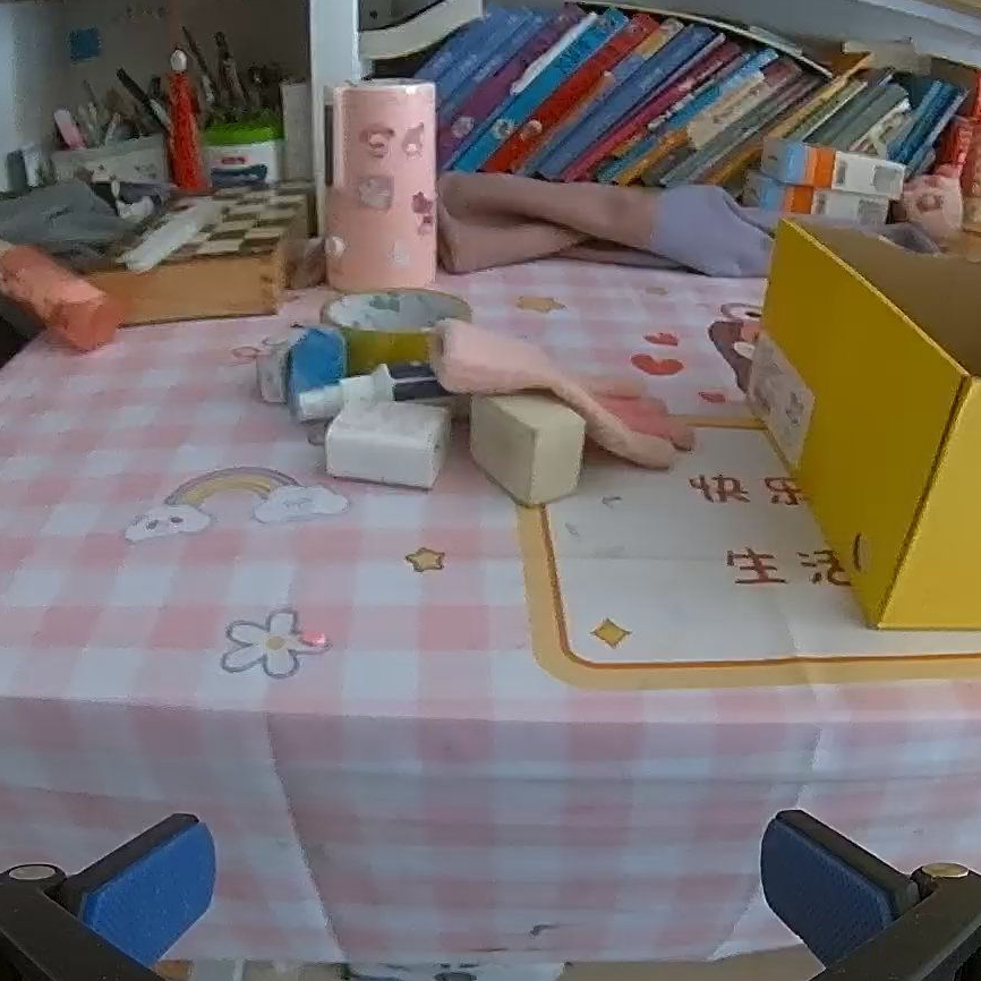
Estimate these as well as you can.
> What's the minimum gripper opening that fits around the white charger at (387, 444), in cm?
Approximately 5.6cm.
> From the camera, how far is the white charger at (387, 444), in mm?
Approximately 382mm.
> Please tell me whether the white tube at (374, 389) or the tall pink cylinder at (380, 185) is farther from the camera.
The tall pink cylinder.
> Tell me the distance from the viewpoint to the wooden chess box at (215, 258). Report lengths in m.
Approximately 0.543m.
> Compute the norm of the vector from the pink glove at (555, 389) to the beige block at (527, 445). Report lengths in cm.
Approximately 3.3cm.
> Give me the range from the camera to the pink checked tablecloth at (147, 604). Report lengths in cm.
Approximately 32.4cm.
